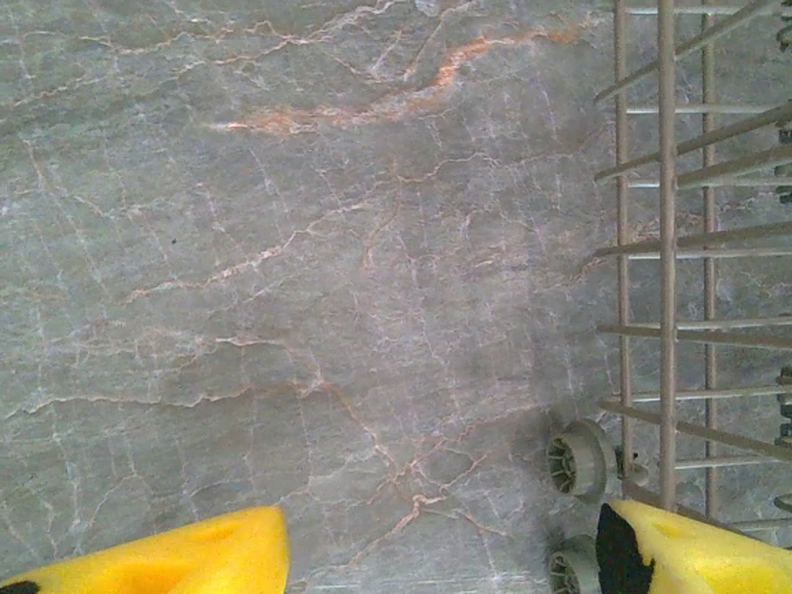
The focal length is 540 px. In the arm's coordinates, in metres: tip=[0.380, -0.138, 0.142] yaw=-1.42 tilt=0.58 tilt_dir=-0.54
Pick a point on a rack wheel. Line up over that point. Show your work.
Rack wheel: at (582, 461)
Going straight down, the gripper lands at: (319, 418)
Error right in the picture ≈ 0.098 m
Error up in the picture ≈ -0.021 m
Picture right, in the arm's axes = (cos(yaw), sin(yaw)) = (cos(-1.42), sin(-1.42)) = (0.150, -0.989)
Picture up, in the arm's axes = (-sin(yaw), cos(yaw)) = (0.989, 0.150)
Move = error right × picture right + error up × picture up = 0.098 × (0.150, -0.989) + (-0.021) × (0.989, 0.150) = (-0.006, -0.100) m
New position = tip + move = (0.380, -0.138) + (-0.006, -0.100) = (0.374, -0.238) m
Length of the move = √((-0.006)² + (-0.100)²) = 0.100 m
Lined up before the move (within 0.02 m)? 0.100 ≥ 0.02, so no
